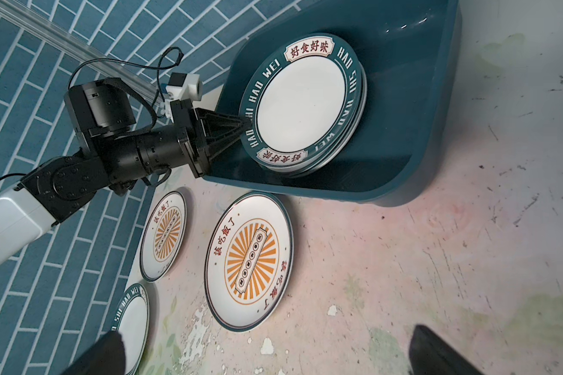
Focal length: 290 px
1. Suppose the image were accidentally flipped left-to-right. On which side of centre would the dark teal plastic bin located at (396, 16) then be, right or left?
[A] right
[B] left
B
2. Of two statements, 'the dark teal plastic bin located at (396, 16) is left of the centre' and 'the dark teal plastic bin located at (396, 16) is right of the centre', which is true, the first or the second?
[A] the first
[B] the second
B
